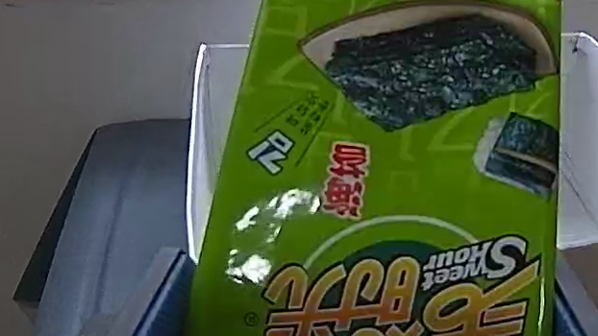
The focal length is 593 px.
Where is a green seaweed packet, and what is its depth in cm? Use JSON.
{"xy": [388, 205], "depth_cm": 11.0}
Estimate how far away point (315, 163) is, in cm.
11.5
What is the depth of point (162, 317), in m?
0.093
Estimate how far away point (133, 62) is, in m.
0.479
